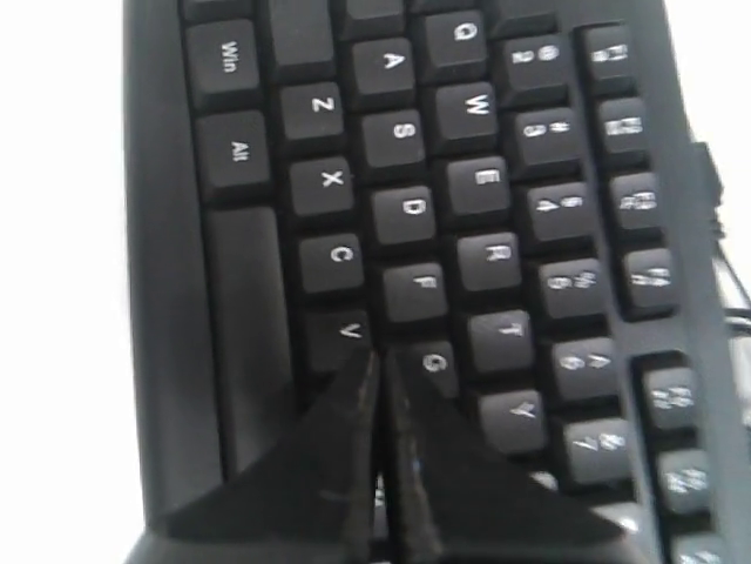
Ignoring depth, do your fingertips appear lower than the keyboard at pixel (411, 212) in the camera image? yes
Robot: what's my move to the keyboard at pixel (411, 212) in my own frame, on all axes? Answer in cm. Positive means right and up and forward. [+0.8, +3.5, +3.4]
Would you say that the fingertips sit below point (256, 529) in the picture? no
